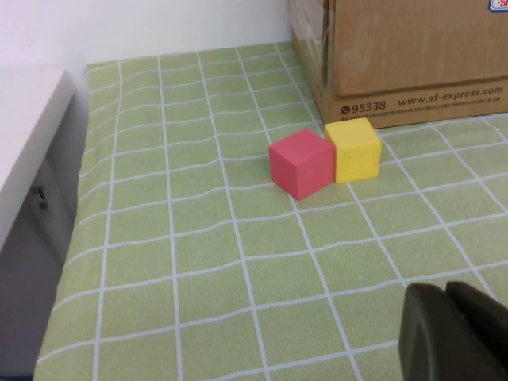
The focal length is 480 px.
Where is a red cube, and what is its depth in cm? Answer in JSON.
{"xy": [302, 158], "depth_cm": 36.3}
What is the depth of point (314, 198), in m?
0.382
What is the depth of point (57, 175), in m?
0.710
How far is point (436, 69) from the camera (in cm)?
40.7
